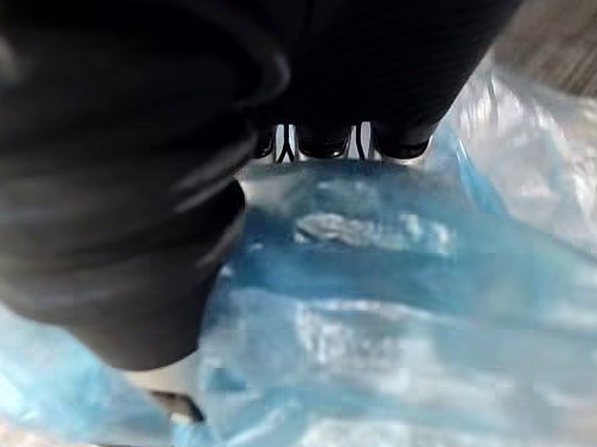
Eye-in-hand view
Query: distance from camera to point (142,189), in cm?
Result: 4.9
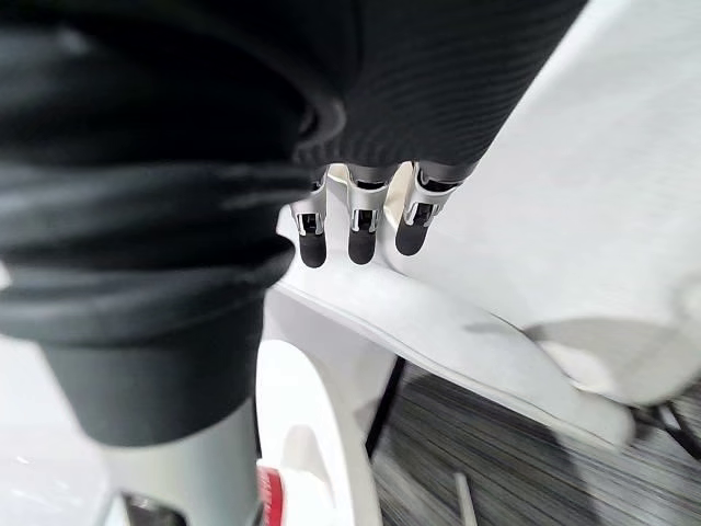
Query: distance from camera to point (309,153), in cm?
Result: 6.9
